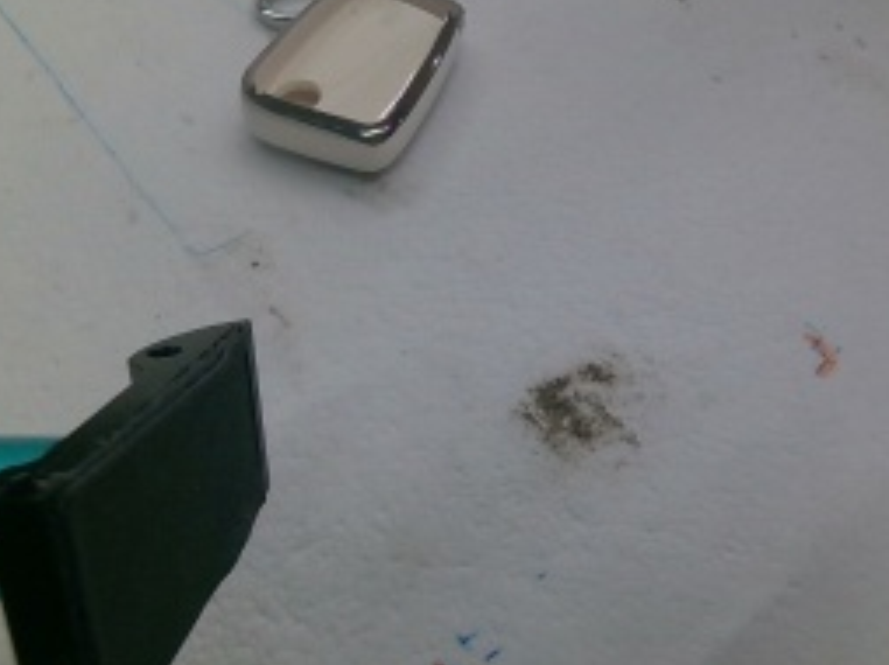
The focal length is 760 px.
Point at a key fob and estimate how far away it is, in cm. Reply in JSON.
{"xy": [344, 82], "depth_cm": 18.8}
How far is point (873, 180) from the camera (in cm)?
19.9
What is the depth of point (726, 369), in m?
0.160
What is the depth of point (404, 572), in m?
0.129
